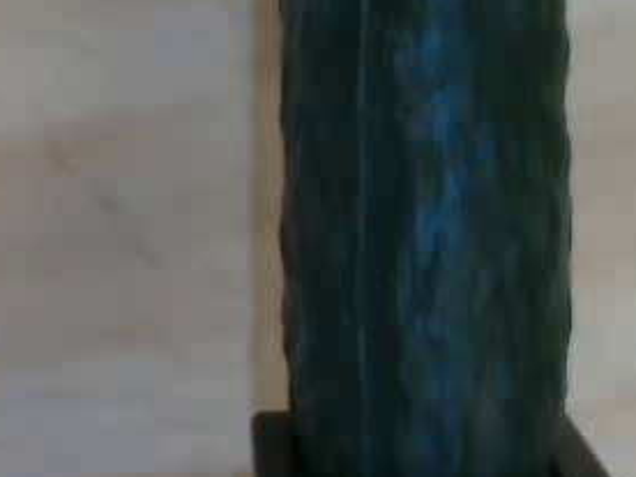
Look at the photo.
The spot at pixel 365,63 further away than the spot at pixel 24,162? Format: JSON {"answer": false}
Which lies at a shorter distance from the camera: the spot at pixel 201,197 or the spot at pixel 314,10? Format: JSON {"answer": "spot at pixel 314,10"}
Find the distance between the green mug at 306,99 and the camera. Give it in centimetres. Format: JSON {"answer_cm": null}
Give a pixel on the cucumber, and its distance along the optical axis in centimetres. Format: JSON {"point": [425, 160], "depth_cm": 14.9}
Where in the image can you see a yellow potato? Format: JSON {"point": null}
